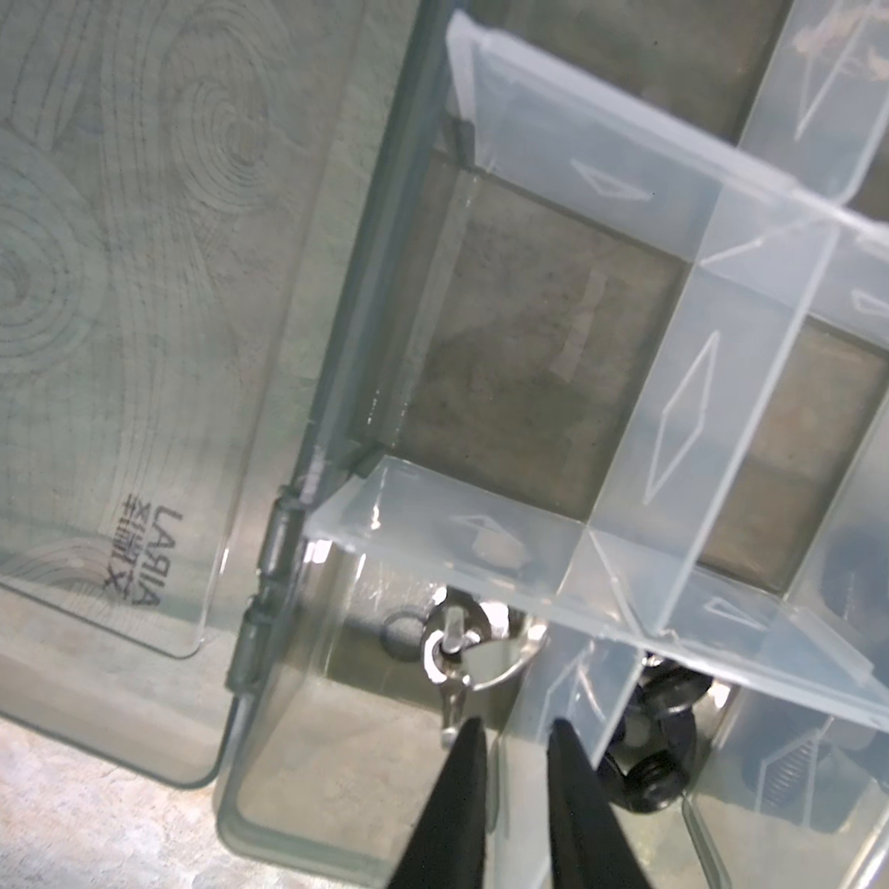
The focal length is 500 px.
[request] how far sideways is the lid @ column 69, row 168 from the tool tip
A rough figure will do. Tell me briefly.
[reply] From here, 4 in to the left.
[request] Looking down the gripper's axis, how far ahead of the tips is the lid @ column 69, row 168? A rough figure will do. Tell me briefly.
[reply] Still 3 in.
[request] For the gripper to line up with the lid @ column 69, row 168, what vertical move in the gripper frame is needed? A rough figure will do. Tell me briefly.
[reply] 4 in up relative to the gripper axis.
